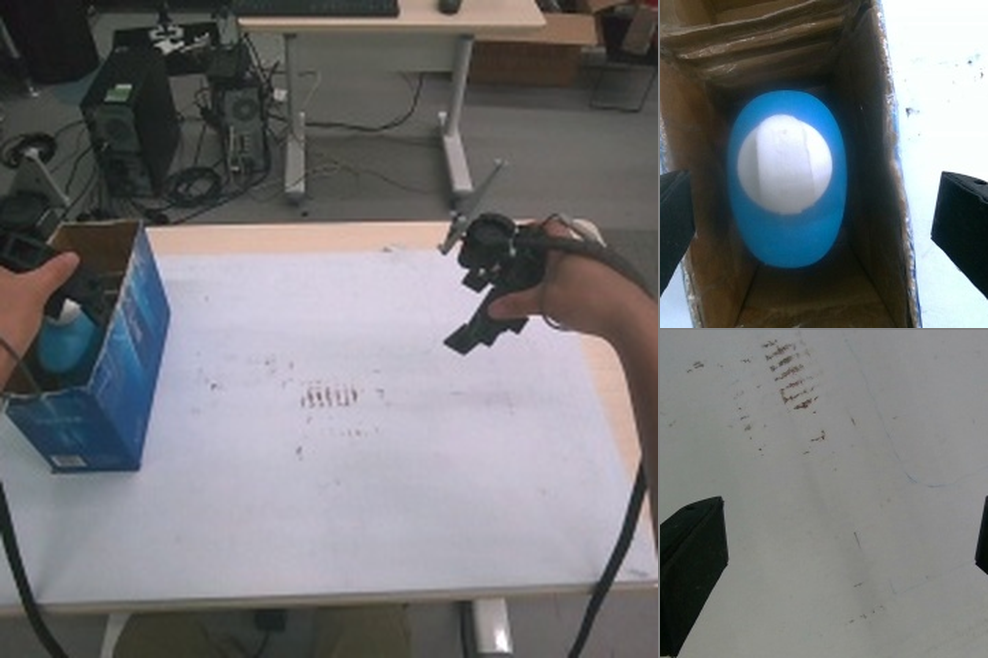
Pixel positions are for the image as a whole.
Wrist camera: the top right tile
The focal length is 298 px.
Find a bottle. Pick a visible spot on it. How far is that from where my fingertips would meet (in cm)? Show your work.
Where the fingertips would meet: pixel (808, 183), depth ≈ 11.4 cm
Bottle: pixel (787, 185), depth ≈ 9.5 cm
Ahead = object depth − fingertip depth = 9.5 − 11.4 = -1.9 cm
Right of the fingertips ≈ -0.8 cm
Down from the fingertips ≈ -0.1 cm
Total distance = √(ahead² + right² + down²) = √((-1.9)² + (-0.8)² + (-0.1)²) = 2.1 cm
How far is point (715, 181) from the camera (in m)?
0.18
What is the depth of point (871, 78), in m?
0.14
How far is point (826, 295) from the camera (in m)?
0.19
